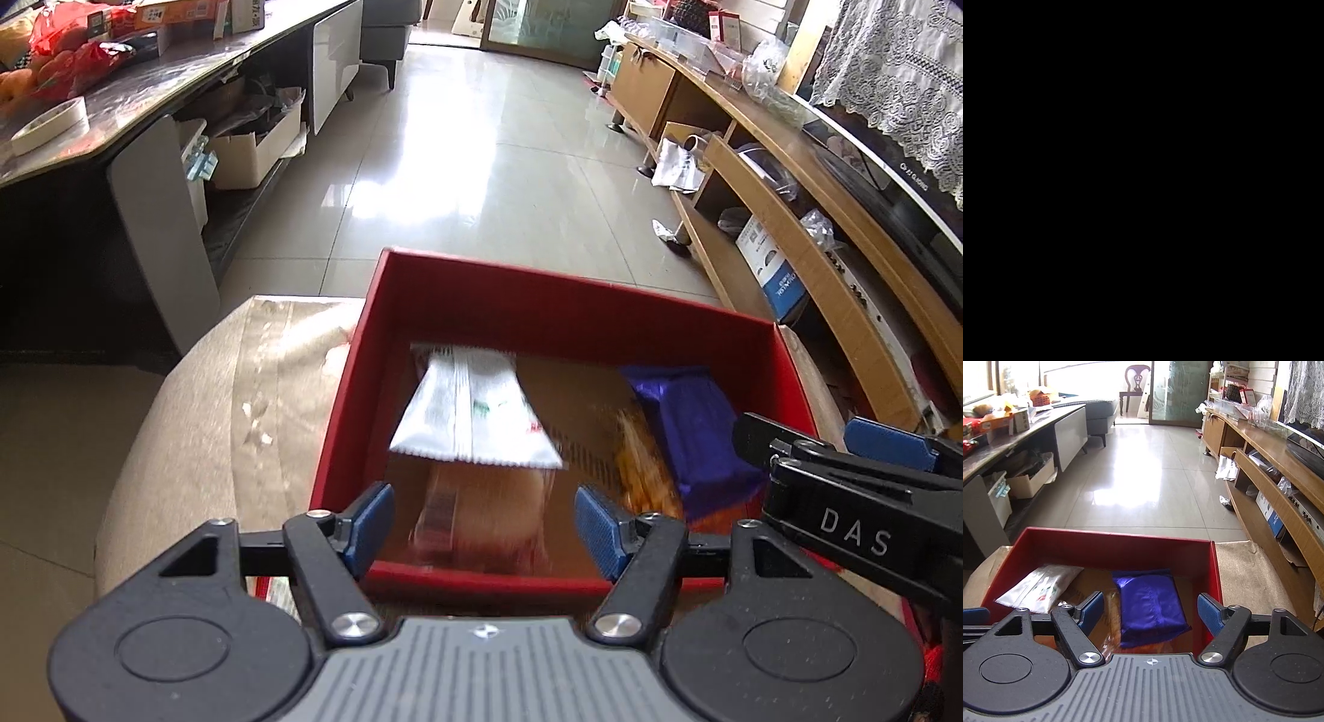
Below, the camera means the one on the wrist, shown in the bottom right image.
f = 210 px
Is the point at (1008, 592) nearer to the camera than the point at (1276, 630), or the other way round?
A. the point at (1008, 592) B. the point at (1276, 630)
B

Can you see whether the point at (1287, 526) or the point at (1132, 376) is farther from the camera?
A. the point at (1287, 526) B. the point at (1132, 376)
B

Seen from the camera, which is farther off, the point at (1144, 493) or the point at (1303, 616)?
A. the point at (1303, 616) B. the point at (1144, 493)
B

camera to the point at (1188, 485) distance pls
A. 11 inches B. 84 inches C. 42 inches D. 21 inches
C

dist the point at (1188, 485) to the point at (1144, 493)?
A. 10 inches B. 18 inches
A

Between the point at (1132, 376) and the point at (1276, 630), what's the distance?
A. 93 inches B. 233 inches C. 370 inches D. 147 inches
D

